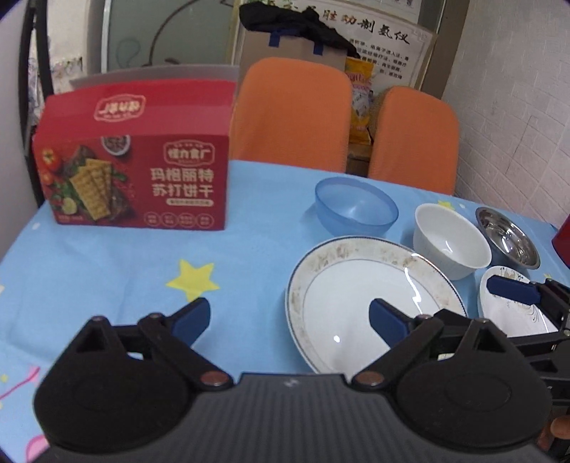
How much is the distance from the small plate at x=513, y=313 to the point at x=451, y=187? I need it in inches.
30.7 inches
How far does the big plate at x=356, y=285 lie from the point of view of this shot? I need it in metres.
0.250 metres
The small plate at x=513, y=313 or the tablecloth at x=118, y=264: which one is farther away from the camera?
The small plate
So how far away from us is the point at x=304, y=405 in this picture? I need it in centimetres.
5.0 centimetres
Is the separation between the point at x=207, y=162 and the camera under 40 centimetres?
Yep
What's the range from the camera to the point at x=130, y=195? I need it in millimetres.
229 millimetres
